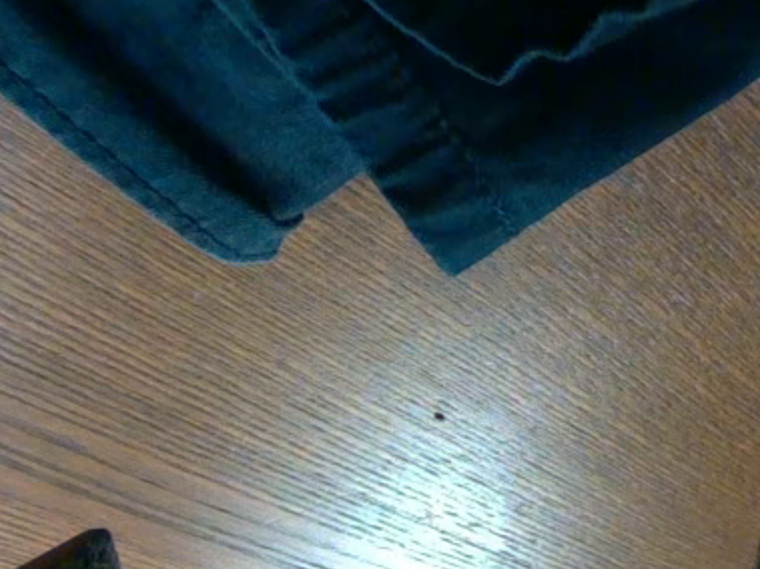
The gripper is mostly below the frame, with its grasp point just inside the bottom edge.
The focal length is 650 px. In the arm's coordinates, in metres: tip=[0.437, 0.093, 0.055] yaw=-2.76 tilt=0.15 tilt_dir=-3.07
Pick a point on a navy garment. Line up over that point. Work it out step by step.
Navy garment: at (237, 87)
Where the gripper would land: (398, 342)
Gap right in the picture ~ -0.024 m
Gap up in the picture ~ 0.061 m
Picture right, in the arm's axes = (cos(yaw), sin(yaw)) = (cos(-2.76), sin(-2.76)) = (-0.928, -0.372)
Picture up, in the arm's axes = (-sin(yaw), cos(yaw)) = (0.372, -0.928)
Move = gap right * picture right + gap up * picture up = -0.024 * (-0.928, -0.372) + 0.061 * (0.372, -0.928) = (0.045, -0.048) m
Target = tip + move = (0.437, 0.093) + (0.045, -0.048) = (0.482, 0.045) m
Distance to move = sqrt(0.045**2 + (-0.048)**2) = 0.066 m
Lined up to begin with (within 0.02 m)? 0.066 >= 0.02, so no
